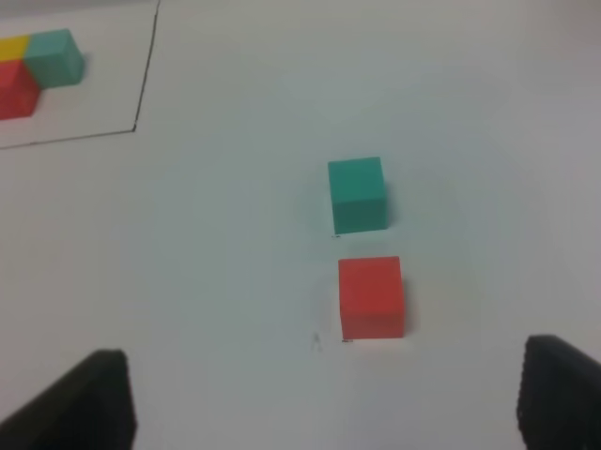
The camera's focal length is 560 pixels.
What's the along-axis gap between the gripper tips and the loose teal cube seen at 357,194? approx. 0.274 m
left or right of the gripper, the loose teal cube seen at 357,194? right
